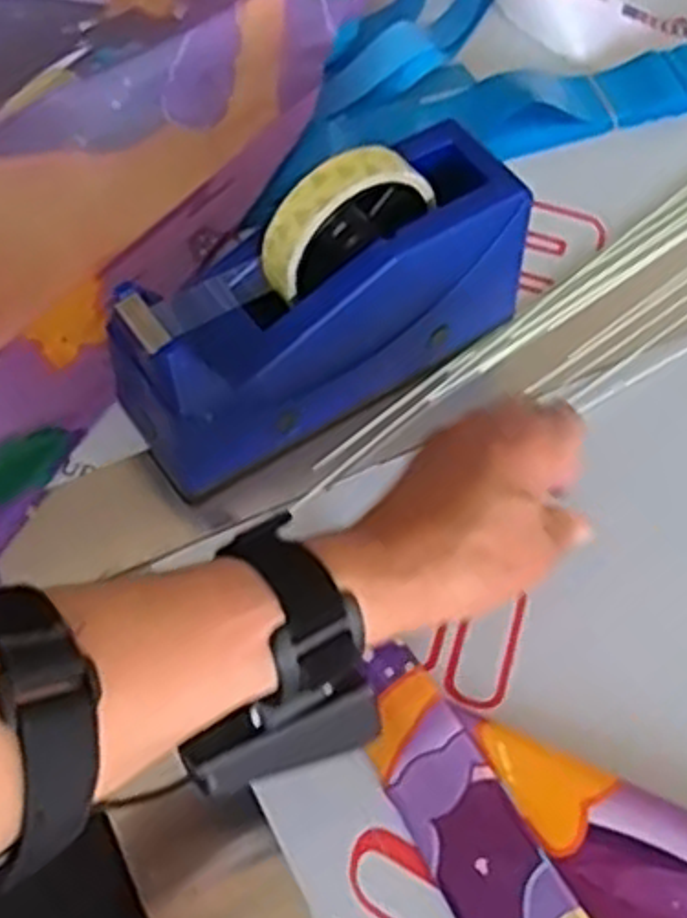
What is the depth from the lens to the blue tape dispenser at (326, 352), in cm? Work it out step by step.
Opposite edges: (127, 416), (530, 193)
True size across the line of sight ≈ 22.1 cm
Size in the image = √((530 − 127)² + (416 − 193)²) = 461 px
Focal length ≈ 1050 px
Depth = focal length × true size / size in the image = 1050 × 22.1 / 461 = 50.3 cm
